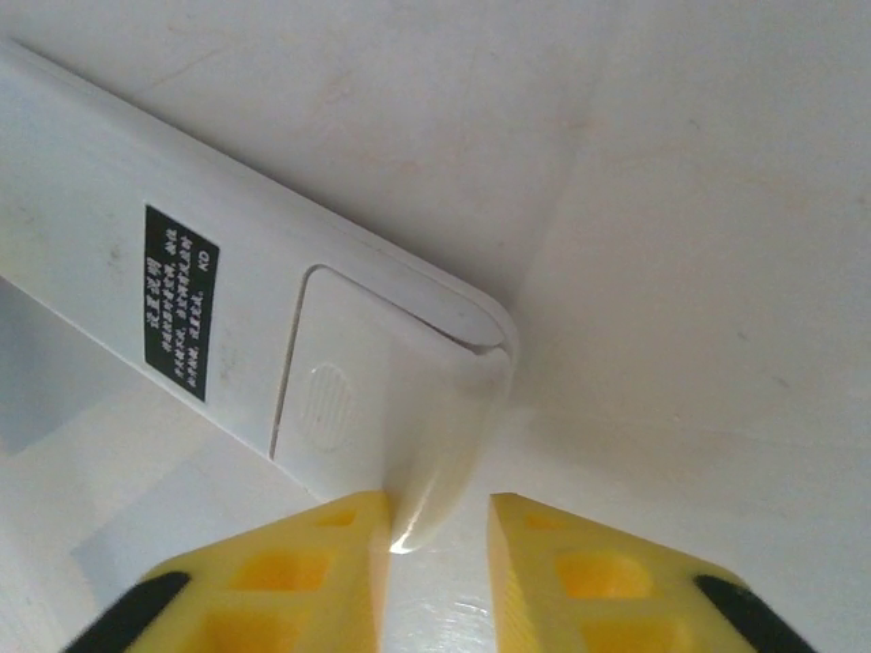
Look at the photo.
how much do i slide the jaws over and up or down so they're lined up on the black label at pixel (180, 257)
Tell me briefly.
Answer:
4.6 cm left and 4.1 cm up.
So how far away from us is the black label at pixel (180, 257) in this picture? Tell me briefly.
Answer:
Estimated at 9.4 cm.
